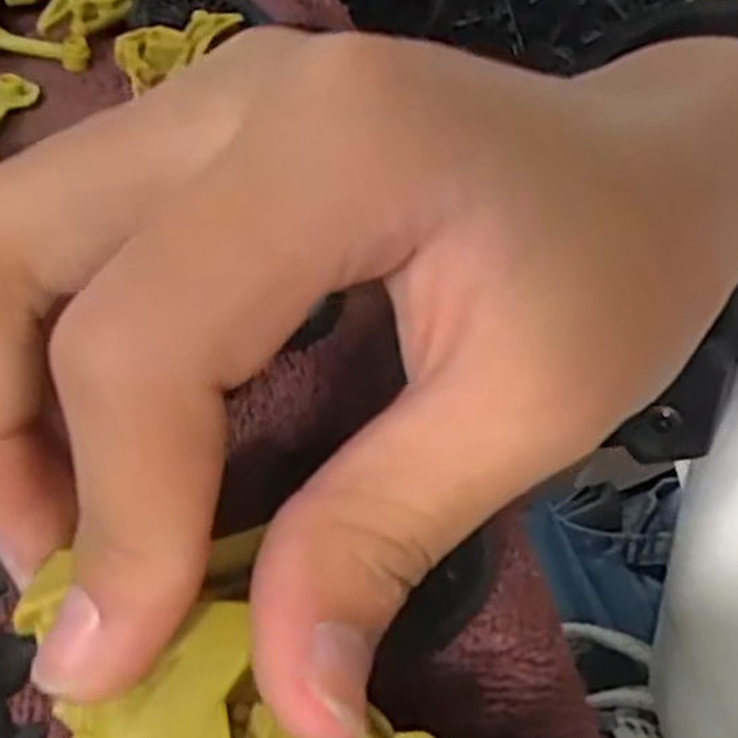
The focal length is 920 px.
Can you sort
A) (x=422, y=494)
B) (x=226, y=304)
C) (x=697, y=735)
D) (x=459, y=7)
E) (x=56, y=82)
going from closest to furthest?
1. (x=226, y=304)
2. (x=422, y=494)
3. (x=697, y=735)
4. (x=56, y=82)
5. (x=459, y=7)

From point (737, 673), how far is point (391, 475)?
0.148 meters

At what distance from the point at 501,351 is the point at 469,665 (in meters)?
0.054

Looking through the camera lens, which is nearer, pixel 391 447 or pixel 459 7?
pixel 391 447

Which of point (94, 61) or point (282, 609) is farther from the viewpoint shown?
point (94, 61)

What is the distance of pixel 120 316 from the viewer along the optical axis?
90mm

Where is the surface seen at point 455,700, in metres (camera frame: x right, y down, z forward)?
(0.013, 0.049, 0.136)

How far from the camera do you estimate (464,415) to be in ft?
0.377

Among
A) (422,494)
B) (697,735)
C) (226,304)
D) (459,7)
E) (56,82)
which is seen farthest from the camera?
(459,7)

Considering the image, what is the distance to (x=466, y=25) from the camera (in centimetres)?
62.2

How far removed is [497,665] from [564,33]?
56.8 cm

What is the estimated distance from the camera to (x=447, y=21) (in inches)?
24.53

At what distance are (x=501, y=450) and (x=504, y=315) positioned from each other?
17 mm

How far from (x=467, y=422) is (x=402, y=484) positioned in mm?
11

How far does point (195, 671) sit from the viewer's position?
110mm

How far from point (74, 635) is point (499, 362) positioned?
6.0 cm

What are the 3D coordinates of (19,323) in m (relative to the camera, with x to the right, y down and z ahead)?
(-0.044, -0.006, 0.115)

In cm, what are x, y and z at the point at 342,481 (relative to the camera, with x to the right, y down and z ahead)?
(-0.3, 1.4, 11.5)

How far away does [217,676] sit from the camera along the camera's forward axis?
0.110m

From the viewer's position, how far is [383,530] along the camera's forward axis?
0.113 m

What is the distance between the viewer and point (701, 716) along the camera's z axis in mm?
220

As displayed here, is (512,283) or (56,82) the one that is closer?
(512,283)

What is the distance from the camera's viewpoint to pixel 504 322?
115 millimetres
